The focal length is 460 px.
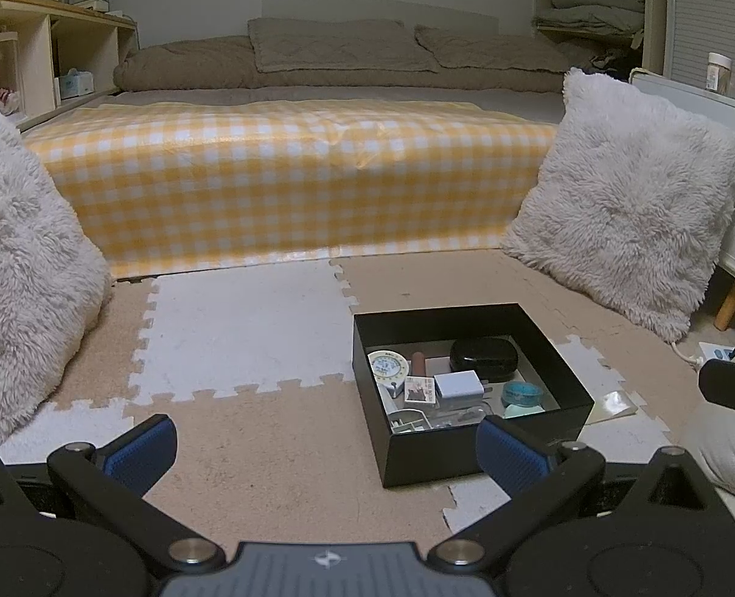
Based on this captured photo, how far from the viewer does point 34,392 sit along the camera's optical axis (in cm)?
39.2

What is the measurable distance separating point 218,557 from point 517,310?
0.498m

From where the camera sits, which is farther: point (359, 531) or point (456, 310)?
point (456, 310)

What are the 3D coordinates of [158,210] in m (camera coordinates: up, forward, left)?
(0.134, 0.621, 0.311)

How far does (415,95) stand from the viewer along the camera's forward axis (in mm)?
1612

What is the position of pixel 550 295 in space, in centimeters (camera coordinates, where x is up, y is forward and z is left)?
(0.7, 68.6, -29.4)

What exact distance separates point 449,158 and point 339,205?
19.1cm

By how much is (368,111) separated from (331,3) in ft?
4.802

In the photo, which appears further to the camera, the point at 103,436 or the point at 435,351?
the point at 435,351

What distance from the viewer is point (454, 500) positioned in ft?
1.198

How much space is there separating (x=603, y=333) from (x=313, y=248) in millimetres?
480

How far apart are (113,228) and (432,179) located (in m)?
0.510

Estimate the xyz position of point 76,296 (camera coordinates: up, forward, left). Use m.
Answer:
(0.005, 0.479, 0.357)

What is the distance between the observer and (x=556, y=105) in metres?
1.776

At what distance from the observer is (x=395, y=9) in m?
1.859

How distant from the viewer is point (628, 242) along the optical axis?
605 mm

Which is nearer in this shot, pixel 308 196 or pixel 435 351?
pixel 435 351

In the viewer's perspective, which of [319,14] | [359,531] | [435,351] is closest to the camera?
[359,531]

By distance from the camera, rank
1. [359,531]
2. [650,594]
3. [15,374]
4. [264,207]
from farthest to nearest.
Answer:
1. [264,207]
2. [15,374]
3. [359,531]
4. [650,594]

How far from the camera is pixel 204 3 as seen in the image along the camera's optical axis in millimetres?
1603

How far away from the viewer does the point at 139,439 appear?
109mm

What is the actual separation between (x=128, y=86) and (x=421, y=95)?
3.666 feet

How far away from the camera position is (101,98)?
3.781ft
